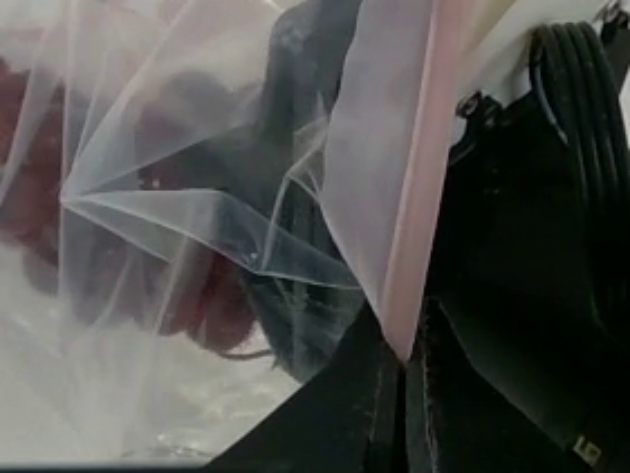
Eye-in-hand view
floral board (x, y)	not in this picture
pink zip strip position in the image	436,95
